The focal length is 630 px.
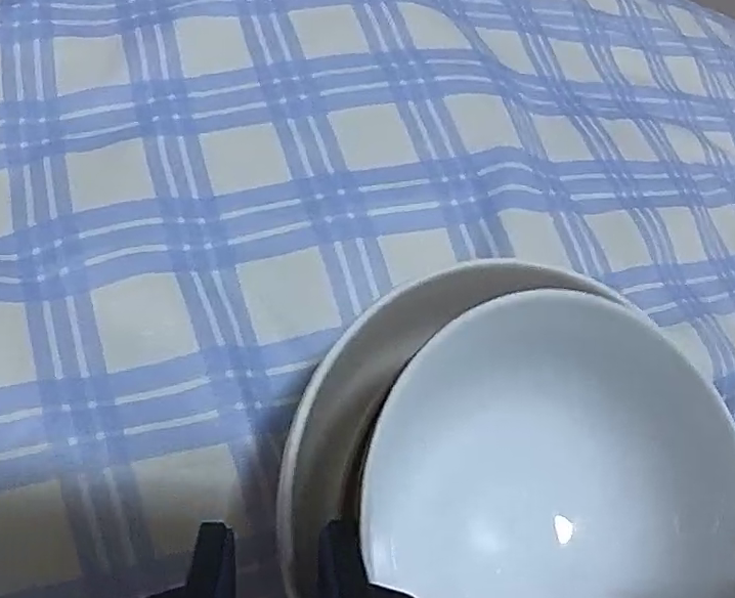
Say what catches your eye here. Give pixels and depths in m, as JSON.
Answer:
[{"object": "blue checked cloth", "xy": [106, 206], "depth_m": 0.197}]

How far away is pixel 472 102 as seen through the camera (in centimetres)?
26.1

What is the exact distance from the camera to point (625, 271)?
0.821 ft

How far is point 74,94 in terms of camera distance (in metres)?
0.21

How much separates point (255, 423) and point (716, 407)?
131mm

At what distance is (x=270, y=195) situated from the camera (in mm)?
218

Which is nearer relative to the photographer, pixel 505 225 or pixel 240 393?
pixel 240 393

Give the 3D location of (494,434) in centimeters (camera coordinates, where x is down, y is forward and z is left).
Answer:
(3.3, 15.5, -3.3)

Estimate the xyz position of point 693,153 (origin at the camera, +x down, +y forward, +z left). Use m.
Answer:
(-0.088, 0.323, -0.189)

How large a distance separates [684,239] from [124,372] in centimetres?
25.6

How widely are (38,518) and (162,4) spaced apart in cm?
20.9

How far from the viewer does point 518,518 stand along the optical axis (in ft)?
0.51

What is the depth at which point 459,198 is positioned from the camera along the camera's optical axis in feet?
0.78

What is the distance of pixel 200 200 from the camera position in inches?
8.24

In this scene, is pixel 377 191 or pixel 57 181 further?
pixel 377 191

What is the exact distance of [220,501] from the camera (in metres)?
0.17

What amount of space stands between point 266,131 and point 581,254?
0.429ft

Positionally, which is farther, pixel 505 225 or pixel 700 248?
pixel 700 248
